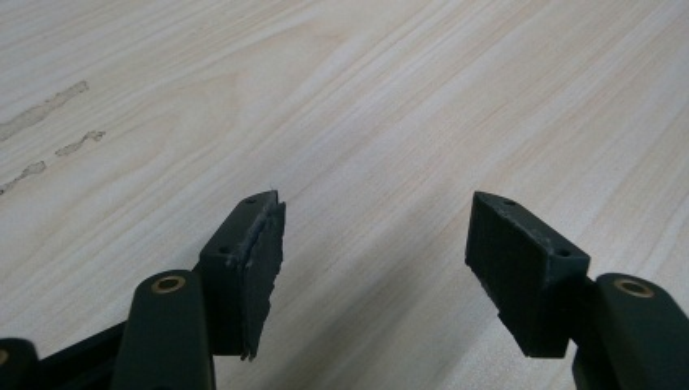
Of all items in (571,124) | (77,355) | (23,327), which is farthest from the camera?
(571,124)

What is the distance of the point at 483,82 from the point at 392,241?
3.51 inches

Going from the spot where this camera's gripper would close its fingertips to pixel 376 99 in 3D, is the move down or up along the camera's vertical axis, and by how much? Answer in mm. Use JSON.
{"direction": "up", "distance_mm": 49}

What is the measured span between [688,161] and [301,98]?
0.559ft

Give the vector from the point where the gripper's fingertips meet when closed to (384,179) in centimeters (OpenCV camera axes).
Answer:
(0.6, -1.4, 2.7)

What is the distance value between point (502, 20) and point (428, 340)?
159 millimetres

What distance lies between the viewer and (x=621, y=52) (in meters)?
0.174

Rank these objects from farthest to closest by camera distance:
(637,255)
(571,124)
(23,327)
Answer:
(571,124)
(637,255)
(23,327)

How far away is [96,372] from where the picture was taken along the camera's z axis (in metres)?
0.060

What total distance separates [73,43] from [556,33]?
230 mm

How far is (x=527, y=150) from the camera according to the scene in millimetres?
150

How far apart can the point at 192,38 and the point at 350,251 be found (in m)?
0.123

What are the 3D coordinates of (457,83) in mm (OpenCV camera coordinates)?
(52, -51, 161)

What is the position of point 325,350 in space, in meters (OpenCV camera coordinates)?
(-0.006, 0.051, 0.116)

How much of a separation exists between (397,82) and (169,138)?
100mm

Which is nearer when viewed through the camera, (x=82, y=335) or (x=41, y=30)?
(x=82, y=335)

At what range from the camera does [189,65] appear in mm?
156

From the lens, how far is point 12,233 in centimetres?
12.5

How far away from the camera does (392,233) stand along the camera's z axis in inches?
5.23

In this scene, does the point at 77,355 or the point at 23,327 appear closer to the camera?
the point at 77,355

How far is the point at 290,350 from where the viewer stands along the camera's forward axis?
116 millimetres

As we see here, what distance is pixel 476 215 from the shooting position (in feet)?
0.312

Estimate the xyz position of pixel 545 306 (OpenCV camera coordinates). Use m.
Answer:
(0.041, 0.023, 0.071)

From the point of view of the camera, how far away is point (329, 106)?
0.152 metres

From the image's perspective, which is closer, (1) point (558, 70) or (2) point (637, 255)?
(2) point (637, 255)

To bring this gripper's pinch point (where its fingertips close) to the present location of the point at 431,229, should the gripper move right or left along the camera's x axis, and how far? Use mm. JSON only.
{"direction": "right", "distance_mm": 23}

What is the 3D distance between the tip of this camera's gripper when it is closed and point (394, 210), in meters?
0.025
